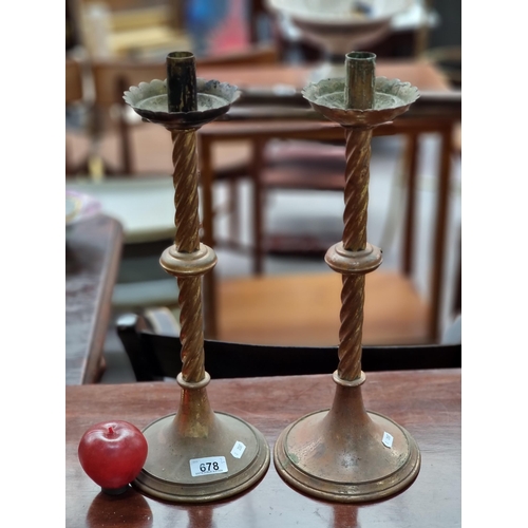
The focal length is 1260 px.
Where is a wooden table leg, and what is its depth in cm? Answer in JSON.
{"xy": [441, 230], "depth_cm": 297.6}
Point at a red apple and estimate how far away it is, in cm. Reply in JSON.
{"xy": [113, 454], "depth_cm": 127.9}
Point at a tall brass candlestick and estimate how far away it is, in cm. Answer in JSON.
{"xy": [194, 426], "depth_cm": 133.4}
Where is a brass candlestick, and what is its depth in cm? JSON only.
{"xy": [346, 426], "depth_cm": 132.3}
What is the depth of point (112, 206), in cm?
291.5
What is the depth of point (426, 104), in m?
2.570
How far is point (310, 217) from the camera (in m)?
4.432
